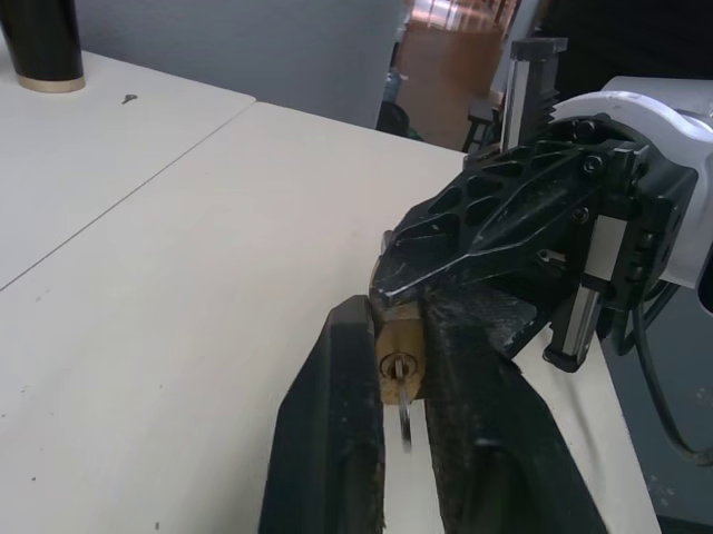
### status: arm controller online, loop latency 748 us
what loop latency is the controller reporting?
The loop latency is reported as 748 us.

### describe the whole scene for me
Black gripper fingers hold a small brass-coloured lock with a key in it above a white tabletop. A second black gripper on a white arm reaches in from the right and meets it at the lock. A grey panel runs behind the table, with a black cylinder at the far left and a blurry brownish area further back.

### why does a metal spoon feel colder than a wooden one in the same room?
Metal conducts heat away from your hand faster than wood does, so it feels colder at the same temperature.

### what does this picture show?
Two black robot grippers meeting at a small brass padlock with a key in it, over a white table.

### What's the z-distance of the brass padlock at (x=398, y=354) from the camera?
That's 8.7 cm.

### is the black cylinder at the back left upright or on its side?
It's standing upright on the table.

